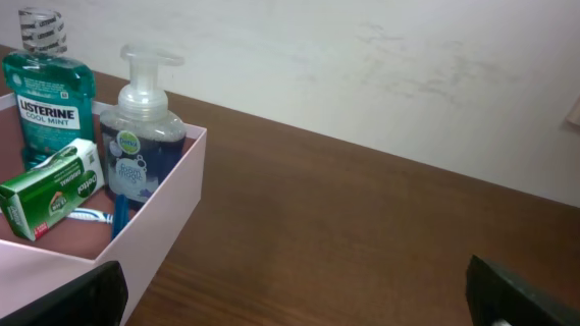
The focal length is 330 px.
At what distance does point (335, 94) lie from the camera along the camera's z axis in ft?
1.965

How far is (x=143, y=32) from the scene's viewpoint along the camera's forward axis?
0.614 m

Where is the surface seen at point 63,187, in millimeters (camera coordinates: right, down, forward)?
(-205, 23, 294)

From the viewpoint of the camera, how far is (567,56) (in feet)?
1.648

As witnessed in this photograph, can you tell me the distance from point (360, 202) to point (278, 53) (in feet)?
0.990

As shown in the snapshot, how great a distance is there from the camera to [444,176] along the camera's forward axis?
1.946 ft

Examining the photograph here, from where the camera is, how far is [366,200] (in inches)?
18.47

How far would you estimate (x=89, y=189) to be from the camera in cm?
32.5

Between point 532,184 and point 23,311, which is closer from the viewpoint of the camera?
point 23,311

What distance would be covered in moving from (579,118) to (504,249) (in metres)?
0.273

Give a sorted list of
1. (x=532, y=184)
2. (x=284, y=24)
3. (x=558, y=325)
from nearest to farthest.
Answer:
(x=558, y=325)
(x=284, y=24)
(x=532, y=184)

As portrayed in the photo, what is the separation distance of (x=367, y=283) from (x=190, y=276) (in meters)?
0.172

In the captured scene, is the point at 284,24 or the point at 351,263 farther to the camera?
the point at 284,24

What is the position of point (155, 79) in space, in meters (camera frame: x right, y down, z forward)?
(-0.122, -0.075, 0.295)

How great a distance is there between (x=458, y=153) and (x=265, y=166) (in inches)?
14.35

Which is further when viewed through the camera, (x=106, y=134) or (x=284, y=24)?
(x=284, y=24)

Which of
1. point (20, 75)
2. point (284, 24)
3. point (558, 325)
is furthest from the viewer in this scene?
point (284, 24)

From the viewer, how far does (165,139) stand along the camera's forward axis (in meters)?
0.304

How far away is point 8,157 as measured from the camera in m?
0.331

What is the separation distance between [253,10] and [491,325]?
57.5 cm

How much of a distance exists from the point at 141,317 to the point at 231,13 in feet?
1.617

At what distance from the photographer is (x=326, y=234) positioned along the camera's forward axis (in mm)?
383

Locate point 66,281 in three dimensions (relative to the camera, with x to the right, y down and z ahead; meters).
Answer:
(-0.125, 0.066, 0.182)
